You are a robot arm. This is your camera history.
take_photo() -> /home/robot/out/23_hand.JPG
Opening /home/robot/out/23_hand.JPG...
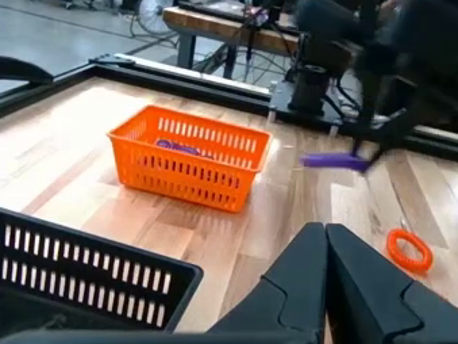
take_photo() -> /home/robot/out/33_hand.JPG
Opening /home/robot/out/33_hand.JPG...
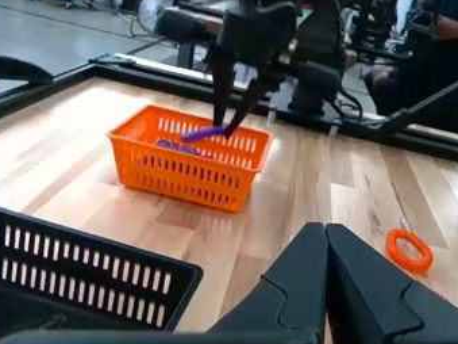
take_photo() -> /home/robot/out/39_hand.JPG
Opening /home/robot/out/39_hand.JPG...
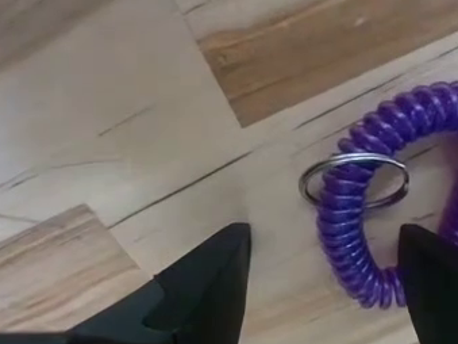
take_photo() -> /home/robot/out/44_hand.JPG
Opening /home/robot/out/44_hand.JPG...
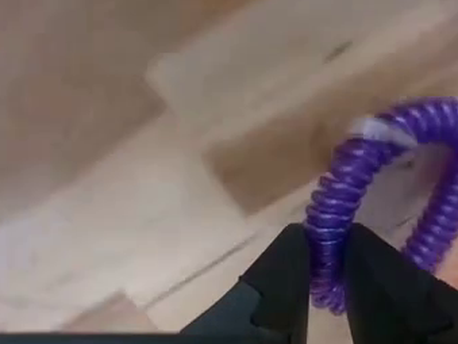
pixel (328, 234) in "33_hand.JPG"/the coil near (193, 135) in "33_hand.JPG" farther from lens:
the coil near (193, 135) in "33_hand.JPG"
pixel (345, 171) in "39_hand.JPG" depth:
0.088 meters
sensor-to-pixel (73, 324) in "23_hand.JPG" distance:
0.296 meters
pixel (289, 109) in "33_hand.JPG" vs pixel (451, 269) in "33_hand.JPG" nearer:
pixel (451, 269) in "33_hand.JPG"
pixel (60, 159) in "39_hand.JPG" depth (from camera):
0.095 meters
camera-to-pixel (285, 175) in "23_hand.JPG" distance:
0.559 meters
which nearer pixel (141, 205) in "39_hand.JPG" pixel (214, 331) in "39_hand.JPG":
pixel (214, 331) in "39_hand.JPG"
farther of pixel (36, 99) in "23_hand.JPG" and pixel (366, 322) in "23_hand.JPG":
pixel (36, 99) in "23_hand.JPG"
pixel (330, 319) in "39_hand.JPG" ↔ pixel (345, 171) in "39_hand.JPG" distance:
0.051 meters
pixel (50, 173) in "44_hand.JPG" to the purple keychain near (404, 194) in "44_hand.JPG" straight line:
0.090 meters
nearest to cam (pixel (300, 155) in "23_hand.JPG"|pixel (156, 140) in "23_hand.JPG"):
pixel (156, 140) in "23_hand.JPG"
